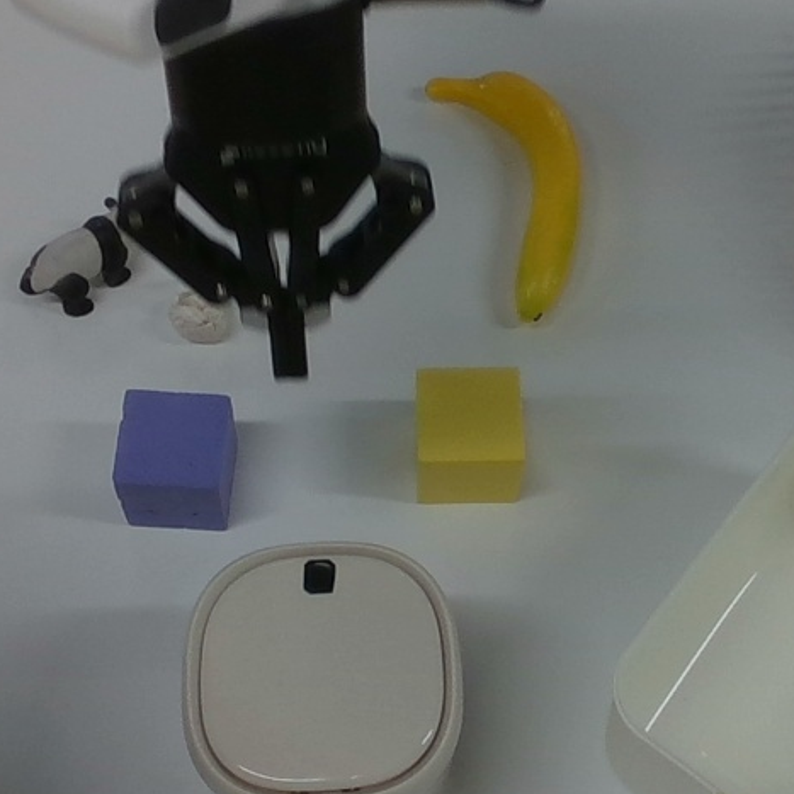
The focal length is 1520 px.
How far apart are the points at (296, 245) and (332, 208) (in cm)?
2.0
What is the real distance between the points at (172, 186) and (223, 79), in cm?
7.2
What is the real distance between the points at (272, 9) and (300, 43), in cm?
1.4
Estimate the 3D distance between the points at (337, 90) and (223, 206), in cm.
7.4
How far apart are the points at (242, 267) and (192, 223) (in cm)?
3.1
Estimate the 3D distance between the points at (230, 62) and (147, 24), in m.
0.059
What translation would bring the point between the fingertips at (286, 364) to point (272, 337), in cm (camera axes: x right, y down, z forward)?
-0.3, -1.0, -2.4
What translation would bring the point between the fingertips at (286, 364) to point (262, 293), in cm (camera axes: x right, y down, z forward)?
-0.6, -2.7, -4.1
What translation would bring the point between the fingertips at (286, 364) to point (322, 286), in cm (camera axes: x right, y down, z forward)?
1.8, -3.0, -3.4
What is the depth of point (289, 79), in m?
0.529
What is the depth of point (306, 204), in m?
0.582
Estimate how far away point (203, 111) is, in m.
0.541
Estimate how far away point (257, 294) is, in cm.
61.7
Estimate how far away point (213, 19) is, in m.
0.486
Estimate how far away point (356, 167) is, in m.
0.583
